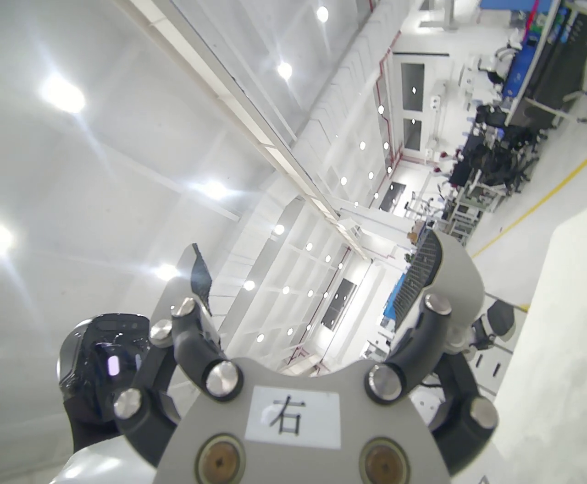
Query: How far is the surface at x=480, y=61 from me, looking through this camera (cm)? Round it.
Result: From the lens, the surface at x=480, y=61 is about 299 centimeters away.
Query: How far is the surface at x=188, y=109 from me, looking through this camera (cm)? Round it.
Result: From the lens, the surface at x=188, y=109 is about 364 centimeters away.
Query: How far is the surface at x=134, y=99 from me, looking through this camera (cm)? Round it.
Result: From the lens, the surface at x=134, y=99 is about 309 centimeters away.
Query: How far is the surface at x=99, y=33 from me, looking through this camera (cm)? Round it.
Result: From the lens, the surface at x=99, y=33 is about 253 centimeters away.
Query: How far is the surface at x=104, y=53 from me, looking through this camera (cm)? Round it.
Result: From the lens, the surface at x=104, y=53 is about 265 centimeters away.
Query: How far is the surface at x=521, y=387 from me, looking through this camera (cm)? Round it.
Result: From the lens, the surface at x=521, y=387 is about 44 centimeters away.
